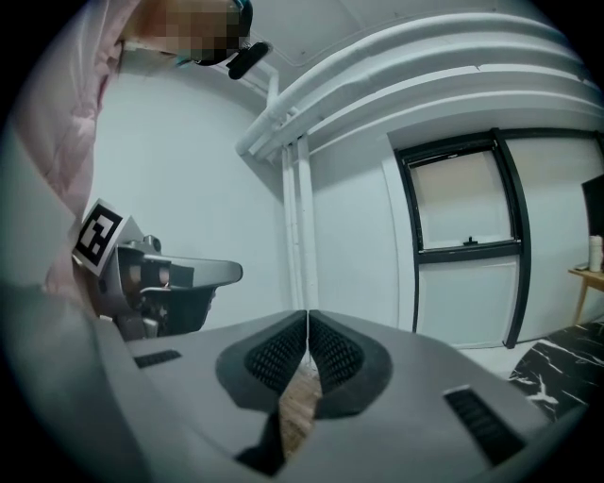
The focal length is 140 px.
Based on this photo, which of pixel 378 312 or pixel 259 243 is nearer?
pixel 378 312

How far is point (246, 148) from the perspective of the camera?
1107 millimetres

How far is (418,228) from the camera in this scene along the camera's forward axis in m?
0.925

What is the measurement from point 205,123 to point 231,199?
79.1cm

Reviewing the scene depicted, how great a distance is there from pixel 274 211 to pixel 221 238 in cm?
57.8

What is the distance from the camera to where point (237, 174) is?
1.136m

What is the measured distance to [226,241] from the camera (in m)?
1.025

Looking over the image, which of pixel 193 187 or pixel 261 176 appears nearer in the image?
pixel 193 187

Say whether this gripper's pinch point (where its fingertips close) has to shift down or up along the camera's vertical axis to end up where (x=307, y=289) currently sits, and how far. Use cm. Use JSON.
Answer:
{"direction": "down", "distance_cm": 29.9}

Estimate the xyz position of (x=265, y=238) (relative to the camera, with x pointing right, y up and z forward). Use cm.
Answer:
(-38.2, 0.9, 129.0)

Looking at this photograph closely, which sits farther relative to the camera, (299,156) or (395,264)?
(299,156)

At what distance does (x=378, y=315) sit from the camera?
86.6 centimetres

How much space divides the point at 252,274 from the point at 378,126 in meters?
1.541

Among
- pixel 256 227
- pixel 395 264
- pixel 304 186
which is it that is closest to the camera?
pixel 395 264

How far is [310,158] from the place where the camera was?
1256mm

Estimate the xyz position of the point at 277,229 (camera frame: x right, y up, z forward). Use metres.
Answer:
(-0.289, 0.095, 1.401)

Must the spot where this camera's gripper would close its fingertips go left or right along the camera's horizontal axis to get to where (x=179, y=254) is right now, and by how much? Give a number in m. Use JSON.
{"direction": "left", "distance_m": 0.852}

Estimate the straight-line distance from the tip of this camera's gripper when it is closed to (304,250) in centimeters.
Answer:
89.9

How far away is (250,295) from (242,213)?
0.703 metres

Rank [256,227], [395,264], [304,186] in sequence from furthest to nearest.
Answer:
[256,227] > [304,186] > [395,264]

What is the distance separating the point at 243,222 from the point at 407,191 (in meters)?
1.348

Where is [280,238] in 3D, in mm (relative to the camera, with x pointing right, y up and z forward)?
(-263, 10, 1416)

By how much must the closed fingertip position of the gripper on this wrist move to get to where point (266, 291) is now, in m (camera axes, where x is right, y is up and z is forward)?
(-0.359, -0.428, 1.119)

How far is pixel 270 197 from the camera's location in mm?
1376

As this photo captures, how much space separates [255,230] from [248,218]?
0.402 ft

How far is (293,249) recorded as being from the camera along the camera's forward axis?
108.0 cm

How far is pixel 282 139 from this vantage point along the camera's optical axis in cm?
104.6
